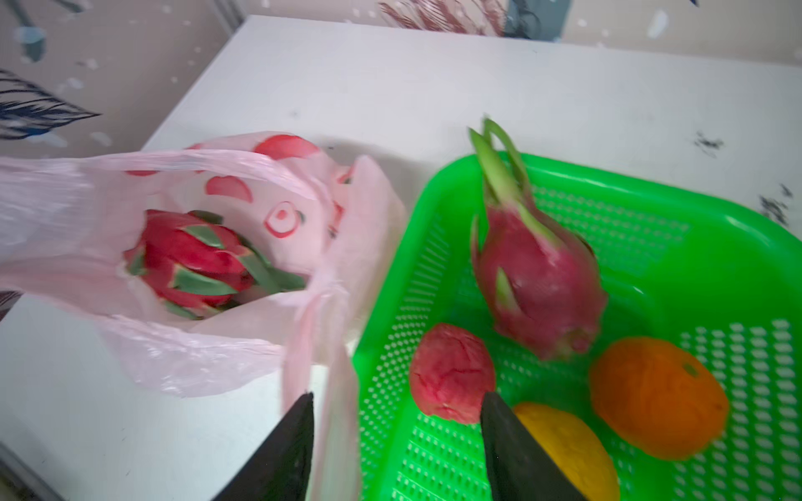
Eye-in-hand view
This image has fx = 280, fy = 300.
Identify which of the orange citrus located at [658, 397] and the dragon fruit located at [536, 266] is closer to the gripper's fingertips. dragon fruit
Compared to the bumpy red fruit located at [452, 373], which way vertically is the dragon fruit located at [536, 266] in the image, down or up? up
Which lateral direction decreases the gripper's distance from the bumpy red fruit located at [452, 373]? right
